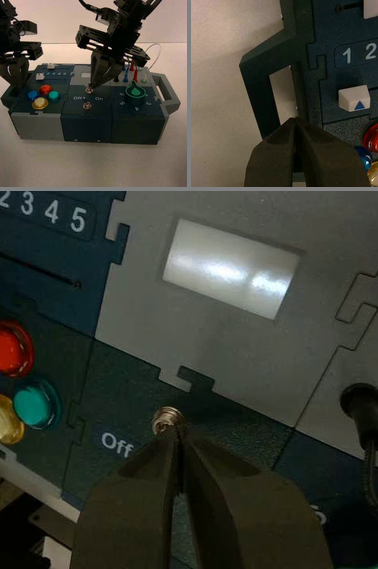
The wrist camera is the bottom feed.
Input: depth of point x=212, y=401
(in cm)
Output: 14.8 centimeters.
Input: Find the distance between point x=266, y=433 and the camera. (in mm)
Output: 144 millimeters.
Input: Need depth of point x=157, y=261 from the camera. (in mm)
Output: 139 millimeters.
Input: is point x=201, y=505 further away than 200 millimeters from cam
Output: Nope.
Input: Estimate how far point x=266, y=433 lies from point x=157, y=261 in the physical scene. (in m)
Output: 0.085 meters.
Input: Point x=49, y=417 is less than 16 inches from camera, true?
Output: Yep.
